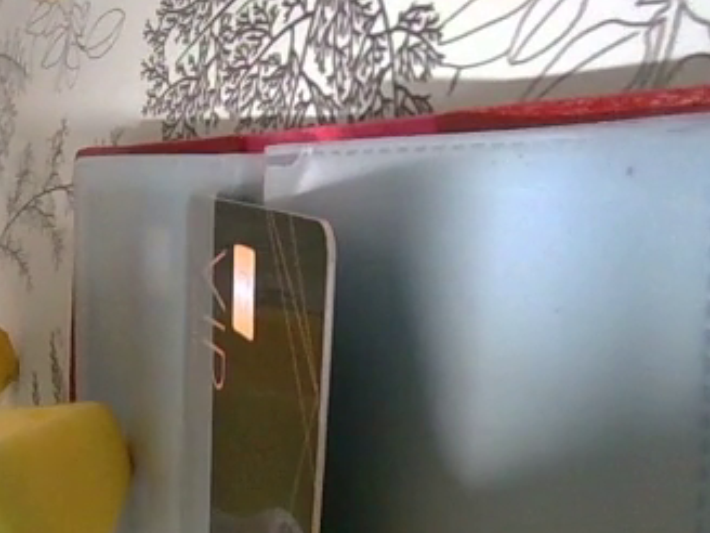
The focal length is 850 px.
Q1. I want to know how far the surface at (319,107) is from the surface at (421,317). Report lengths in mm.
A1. 39 millimeters

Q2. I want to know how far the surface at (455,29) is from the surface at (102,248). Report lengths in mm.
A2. 83 millimeters

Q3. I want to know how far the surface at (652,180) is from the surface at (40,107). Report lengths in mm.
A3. 175 millimeters

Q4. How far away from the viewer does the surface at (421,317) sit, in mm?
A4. 90 millimeters

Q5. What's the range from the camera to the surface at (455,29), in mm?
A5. 96 millimeters

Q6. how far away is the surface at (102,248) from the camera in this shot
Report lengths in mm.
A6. 152 millimeters

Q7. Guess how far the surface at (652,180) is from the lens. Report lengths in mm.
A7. 71 millimeters

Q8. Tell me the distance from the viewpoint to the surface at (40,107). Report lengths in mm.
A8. 209 millimeters

